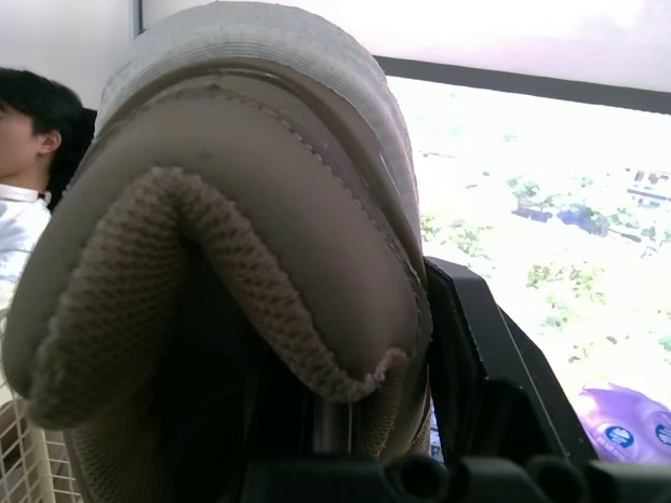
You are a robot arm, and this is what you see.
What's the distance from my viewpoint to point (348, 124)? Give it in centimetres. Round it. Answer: 7
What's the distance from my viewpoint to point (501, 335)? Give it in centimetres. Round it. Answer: 7
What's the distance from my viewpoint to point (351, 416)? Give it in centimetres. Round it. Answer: 6
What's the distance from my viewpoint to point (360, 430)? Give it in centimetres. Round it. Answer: 6
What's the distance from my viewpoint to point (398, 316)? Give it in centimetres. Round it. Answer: 6
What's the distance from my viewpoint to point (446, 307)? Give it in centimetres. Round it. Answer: 7
